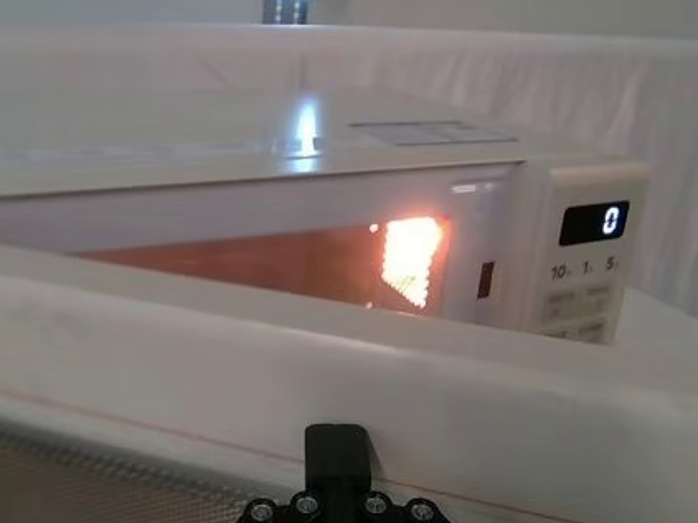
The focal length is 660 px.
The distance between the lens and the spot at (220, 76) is 586 millimeters.
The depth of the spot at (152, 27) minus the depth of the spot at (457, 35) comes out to -172 millimeters.
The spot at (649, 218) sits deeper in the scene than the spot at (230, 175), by 744 millimeters.
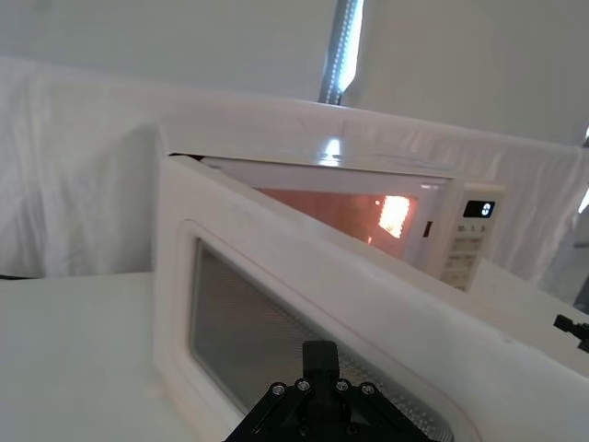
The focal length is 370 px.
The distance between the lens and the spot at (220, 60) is 824 millimeters.
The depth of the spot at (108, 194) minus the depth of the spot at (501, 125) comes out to -613 millimeters.
